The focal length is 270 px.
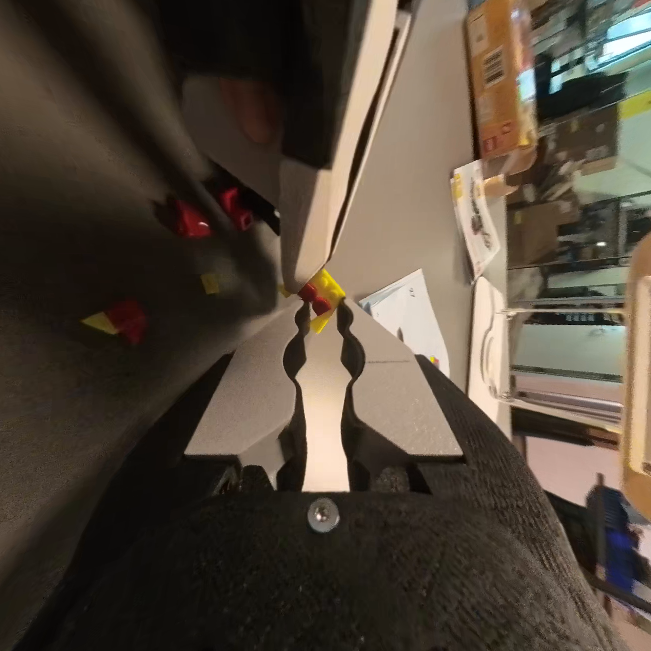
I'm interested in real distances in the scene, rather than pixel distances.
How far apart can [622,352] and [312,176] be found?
4770 mm

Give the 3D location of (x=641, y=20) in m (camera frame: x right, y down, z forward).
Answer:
(4.104, -3.958, 3.549)

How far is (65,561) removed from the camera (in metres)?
0.09

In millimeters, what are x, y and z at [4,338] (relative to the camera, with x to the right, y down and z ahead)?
(-91, 4, 78)

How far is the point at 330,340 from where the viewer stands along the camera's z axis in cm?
17.5

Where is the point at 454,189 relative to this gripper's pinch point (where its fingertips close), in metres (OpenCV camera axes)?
(0.148, -0.142, 0.158)

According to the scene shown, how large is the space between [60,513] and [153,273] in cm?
8.4

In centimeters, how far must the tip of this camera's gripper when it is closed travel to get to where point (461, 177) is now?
28.3

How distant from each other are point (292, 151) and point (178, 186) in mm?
62

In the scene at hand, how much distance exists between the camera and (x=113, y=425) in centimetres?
9.6

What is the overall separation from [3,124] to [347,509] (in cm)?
13.3

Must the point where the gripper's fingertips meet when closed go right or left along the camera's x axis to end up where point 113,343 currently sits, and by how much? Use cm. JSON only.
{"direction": "left", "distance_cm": 7.4}

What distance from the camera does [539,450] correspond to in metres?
4.15

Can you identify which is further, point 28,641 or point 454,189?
point 454,189

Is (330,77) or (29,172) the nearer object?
(330,77)

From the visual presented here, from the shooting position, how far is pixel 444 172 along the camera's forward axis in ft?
0.97

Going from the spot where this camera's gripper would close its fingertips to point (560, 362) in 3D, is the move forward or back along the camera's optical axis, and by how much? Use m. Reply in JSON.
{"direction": "forward", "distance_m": 3.347}

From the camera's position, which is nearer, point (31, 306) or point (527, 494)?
point (527, 494)

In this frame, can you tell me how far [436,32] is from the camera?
272mm

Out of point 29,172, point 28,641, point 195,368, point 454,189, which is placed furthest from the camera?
point 454,189

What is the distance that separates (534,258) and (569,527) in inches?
78.39

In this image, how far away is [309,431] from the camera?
163mm

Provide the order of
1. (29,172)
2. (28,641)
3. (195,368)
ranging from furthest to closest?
(195,368)
(29,172)
(28,641)

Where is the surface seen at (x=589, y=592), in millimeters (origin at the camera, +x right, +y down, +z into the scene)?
(43, 44, 45)

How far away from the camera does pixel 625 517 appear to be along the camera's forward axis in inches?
65.87

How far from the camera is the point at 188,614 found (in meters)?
0.04

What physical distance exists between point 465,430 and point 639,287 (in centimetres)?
38.3
